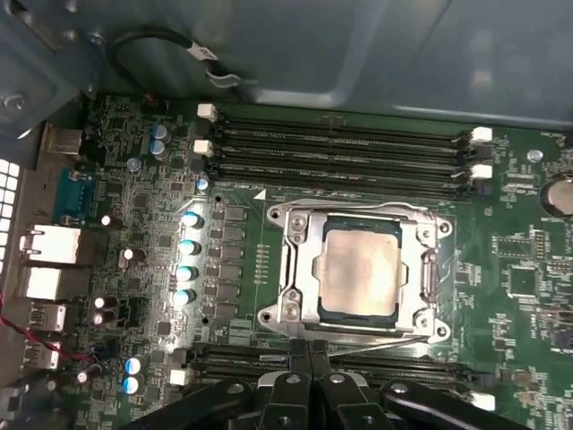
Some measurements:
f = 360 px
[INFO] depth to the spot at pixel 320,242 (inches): 7.4
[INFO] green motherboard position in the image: 528,270
